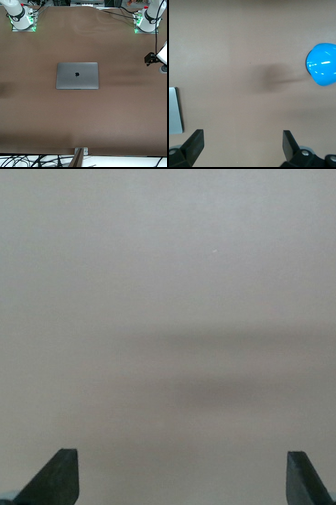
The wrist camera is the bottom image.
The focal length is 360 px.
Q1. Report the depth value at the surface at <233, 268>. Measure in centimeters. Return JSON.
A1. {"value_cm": 50}

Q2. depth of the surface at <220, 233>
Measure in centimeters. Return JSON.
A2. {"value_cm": 49}

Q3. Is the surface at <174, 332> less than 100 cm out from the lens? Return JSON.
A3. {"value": true}

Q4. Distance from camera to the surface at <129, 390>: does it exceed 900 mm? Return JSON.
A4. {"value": false}

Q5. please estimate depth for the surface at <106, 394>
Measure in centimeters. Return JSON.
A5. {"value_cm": 57}

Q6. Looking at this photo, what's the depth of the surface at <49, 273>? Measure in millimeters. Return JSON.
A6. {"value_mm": 543}

